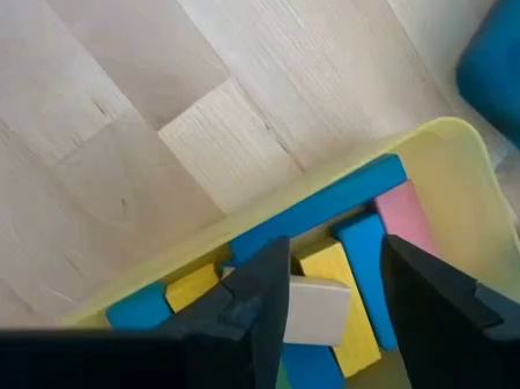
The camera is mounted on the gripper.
What horizontal direction, left or right, takes the pale block at (317, 312) to the yellow tray at (443, 139) in this picture?
Right.

Does the pale block at (317, 312) need to move down or up in the image so that it reaches the yellow tray at (443, 139)?
Up.

